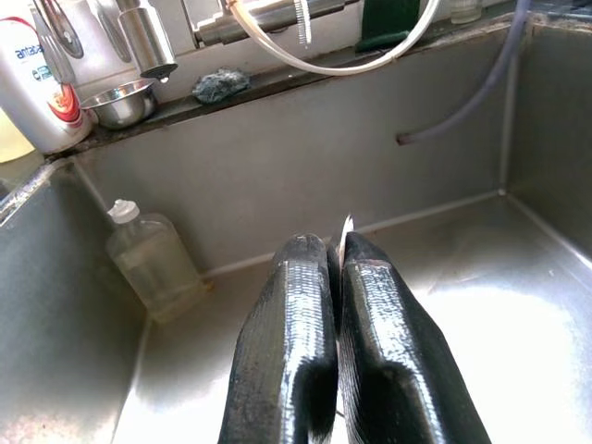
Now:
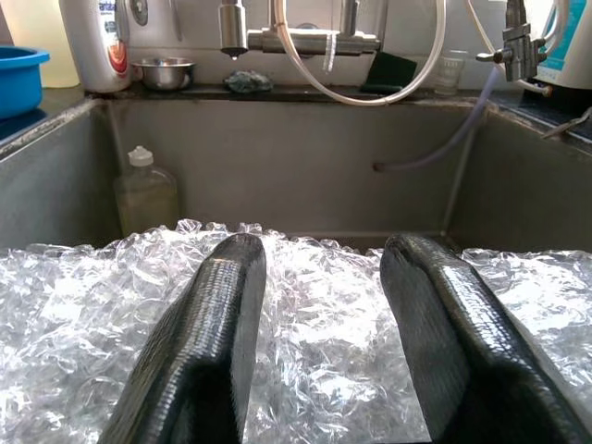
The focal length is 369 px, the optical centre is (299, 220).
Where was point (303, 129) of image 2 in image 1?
[300, 120]
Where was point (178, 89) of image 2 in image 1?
[142, 119]
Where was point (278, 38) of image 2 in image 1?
[236, 21]
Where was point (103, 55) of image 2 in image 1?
[42, 111]
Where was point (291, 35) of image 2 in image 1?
[251, 12]
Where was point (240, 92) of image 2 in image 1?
[211, 102]
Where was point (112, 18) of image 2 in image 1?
[41, 62]
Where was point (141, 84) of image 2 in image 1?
[101, 127]
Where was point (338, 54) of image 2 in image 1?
[315, 16]
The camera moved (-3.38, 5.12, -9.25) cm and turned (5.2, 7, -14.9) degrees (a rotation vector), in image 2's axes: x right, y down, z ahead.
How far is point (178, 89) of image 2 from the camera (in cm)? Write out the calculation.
Match in image 1: (142, 119)
Lens distortion: small
Corrected for the turn = (142, 119) rotated by (-5.2, -7, 14.9) degrees = (120, 106)
Shift in x = 120 − 178 = -58 px
Pixels from centre = 120 − 299 = -179 px
Depth = (focal length × move right − pixels from centre × move ahead) ÷ shift = (369 × (-3.38) − (-179) × (-9.25)) ÷ (-58) = (-1247.22 − 1655.75) ÷ (-58) = -2902.97 ÷ (-58) = 50.1 cm
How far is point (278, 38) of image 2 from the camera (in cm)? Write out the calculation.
Match in image 1: (236, 21)
Lens distortion: small
Corrected for the turn = (236, 21) rotated by (-5.2, -7, 14.9) degrees = (241, 44)
Shift in x = 241 − 278 = -37 px
Pixels from centre = 241 − 299 = -58 px
Depth = (focal length × move right − pixels from centre × move ahead) ÷ shift = (369 × (-3.38) − (-58) × (-9.25)) ÷ (-37) = (-1247.22 − 536.5) ÷ (-37) = -1783.72 ÷ (-37) = 48.2 cm
